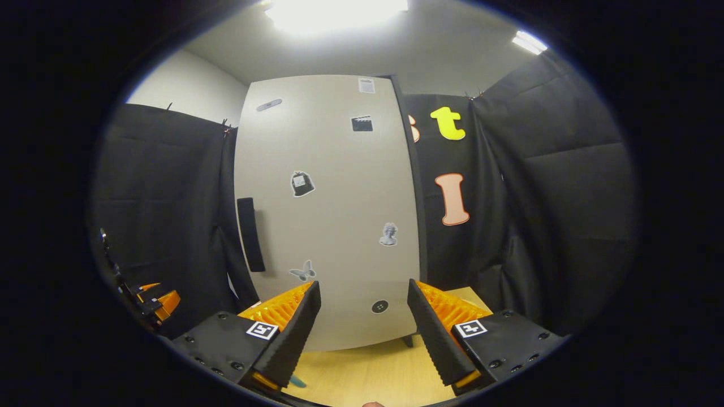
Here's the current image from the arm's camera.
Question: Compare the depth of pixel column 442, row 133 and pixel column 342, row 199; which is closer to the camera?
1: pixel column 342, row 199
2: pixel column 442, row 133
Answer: 1

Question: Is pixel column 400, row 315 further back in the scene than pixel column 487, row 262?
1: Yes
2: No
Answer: 2

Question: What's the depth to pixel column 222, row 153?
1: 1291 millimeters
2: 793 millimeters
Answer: 2

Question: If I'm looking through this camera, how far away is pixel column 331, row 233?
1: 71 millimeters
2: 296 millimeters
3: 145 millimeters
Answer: 2

